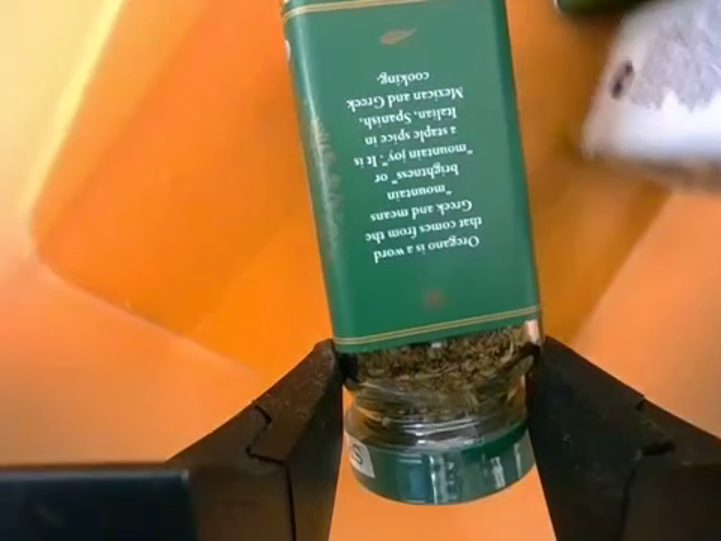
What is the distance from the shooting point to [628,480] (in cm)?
6.0

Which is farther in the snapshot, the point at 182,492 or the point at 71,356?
the point at 71,356

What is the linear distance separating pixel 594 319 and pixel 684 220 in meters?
0.043

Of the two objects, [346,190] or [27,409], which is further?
[27,409]

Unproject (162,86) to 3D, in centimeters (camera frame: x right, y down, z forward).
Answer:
(-5.5, -5.2, 13.9)

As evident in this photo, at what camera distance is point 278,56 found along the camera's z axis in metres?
0.138

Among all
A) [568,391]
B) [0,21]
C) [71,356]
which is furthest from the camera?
[71,356]

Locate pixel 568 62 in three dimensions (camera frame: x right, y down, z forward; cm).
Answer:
(6.1, -6.1, 14.0)

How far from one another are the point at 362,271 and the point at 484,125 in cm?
3.6

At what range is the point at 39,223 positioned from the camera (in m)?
0.146

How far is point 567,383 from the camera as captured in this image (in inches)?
3.12

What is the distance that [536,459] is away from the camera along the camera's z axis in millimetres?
89

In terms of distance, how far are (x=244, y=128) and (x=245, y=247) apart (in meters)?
0.035

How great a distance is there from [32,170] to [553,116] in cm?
15.3

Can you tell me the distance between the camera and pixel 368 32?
0.089m

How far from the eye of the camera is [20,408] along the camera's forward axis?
159mm

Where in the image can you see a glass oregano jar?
(418,181)

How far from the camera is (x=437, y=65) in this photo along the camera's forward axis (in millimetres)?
90
